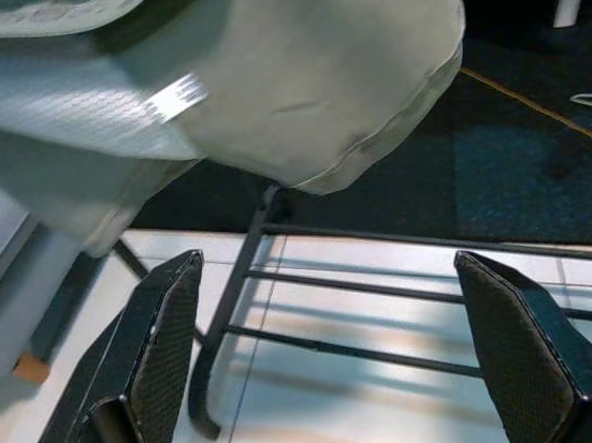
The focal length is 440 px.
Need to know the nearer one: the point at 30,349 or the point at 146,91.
the point at 146,91
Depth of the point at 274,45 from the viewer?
0.230 m
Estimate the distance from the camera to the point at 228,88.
0.237 m
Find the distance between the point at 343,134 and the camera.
0.259 m
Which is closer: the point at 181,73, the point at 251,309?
the point at 181,73
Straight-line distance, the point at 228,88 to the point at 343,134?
0.073 m
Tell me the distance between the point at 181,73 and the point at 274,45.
0.053 m
